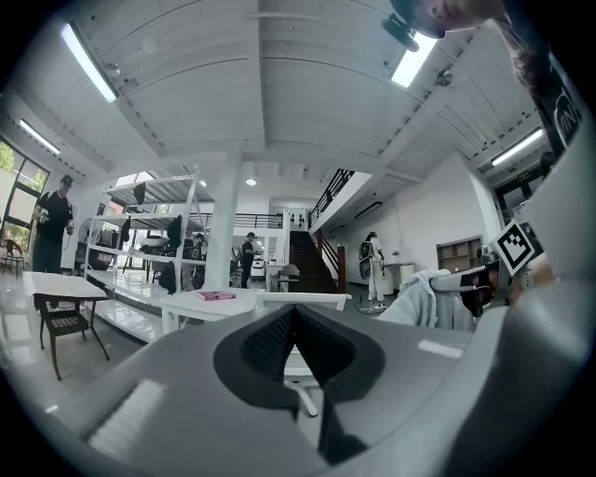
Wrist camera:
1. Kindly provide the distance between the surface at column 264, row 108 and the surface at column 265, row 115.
approx. 0.17 meters
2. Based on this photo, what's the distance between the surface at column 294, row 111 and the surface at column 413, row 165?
approx. 2.53 meters
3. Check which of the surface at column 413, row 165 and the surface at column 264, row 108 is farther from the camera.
the surface at column 413, row 165
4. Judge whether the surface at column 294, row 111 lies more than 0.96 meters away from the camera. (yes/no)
yes
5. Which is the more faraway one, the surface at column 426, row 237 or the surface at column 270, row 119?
the surface at column 426, row 237
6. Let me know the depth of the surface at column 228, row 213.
approx. 1.61 meters
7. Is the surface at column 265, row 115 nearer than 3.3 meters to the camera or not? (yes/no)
yes
